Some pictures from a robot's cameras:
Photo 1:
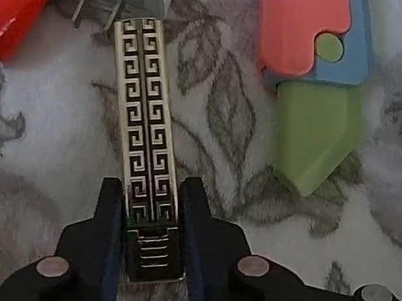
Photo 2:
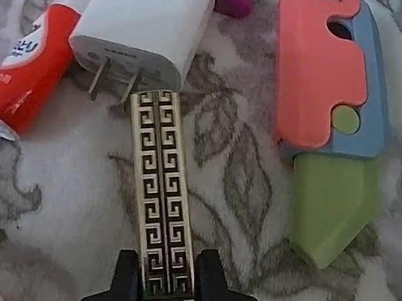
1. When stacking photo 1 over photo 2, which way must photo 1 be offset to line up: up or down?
Down.
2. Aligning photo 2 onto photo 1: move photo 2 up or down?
Up.
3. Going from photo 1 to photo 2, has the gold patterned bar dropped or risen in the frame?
Dropped.
